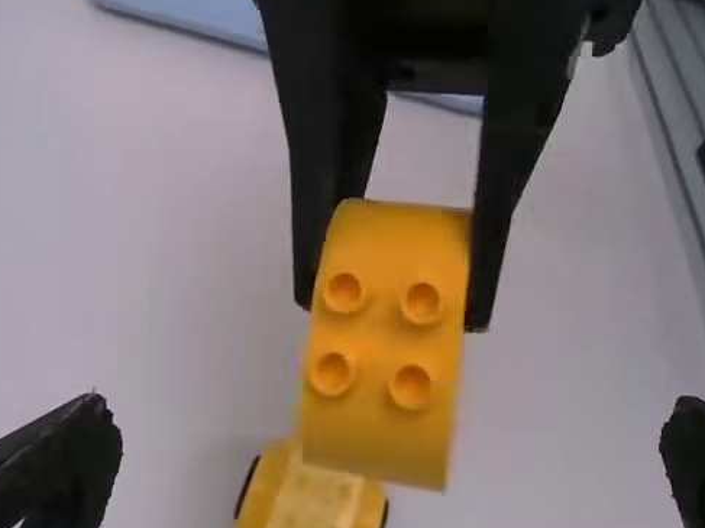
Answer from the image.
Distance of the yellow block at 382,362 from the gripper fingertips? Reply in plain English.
Straight-line range from the fingertips to the yellow block at 382,362: 1.7 cm.

